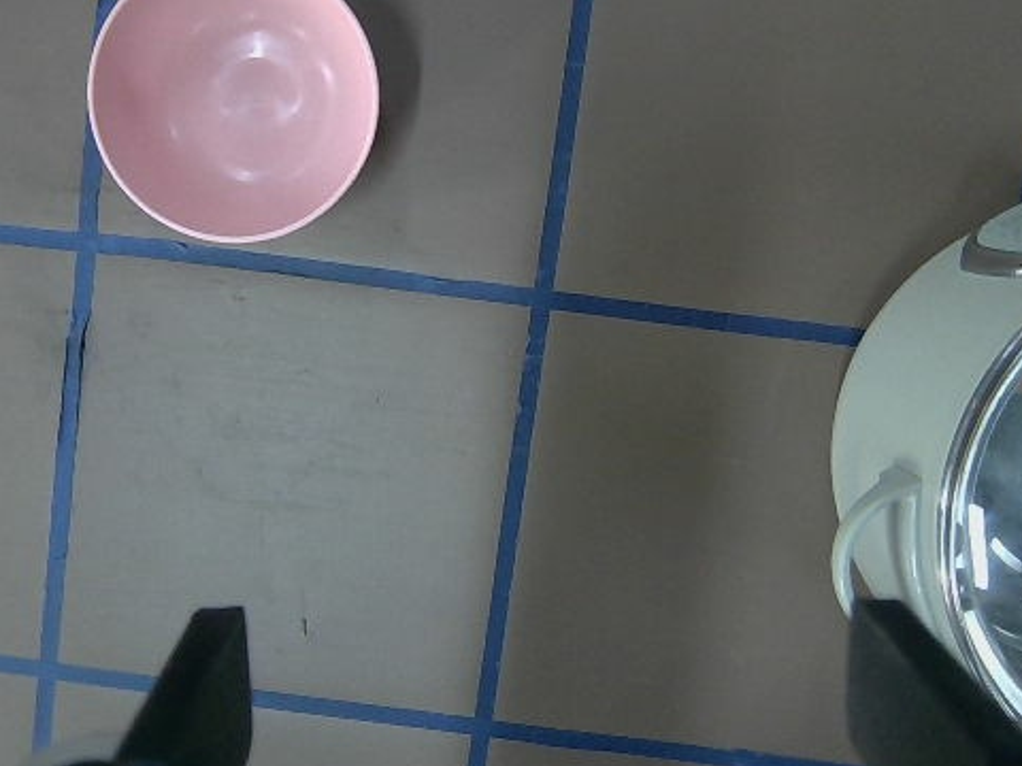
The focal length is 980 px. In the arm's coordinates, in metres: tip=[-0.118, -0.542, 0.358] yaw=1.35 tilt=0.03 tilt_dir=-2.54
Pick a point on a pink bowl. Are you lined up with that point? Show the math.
Pink bowl: pixel (233, 73)
Going straight down, the gripper lands at: (504, 326)
Gap right in the image ≈ -0.137 m
Gap up in the image ≈ 0.131 m
Image right, in the arm's axes = (cos(yaw), sin(yaw)) = (cos(1.35), sin(1.35)) = (0.219, 0.976)
Image up, in the arm's axes = (-sin(yaw), cos(yaw)) = (-0.976, 0.219)
Move = gap right · image right + gap up · image up = -0.137 · (0.219, 0.976) + 0.131 · (-0.976, 0.219) = (-0.158, -0.105) m
New position = tip + move = (-0.118, -0.542) + (-0.158, -0.105) = (-0.276, -0.647) m
Length of the move = √((-0.158)² + (-0.105)²) = 0.190 m
Lined up (within 0.02 m)? 0.190 ≥ 0.02, so no
